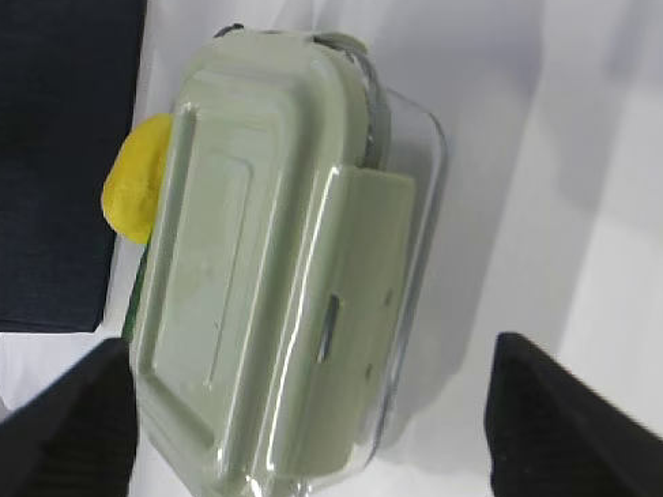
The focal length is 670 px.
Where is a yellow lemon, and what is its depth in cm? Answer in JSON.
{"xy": [130, 194], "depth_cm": 30.5}
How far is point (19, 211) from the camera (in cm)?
37.3
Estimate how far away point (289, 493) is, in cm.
17.9
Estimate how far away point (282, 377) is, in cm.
17.4
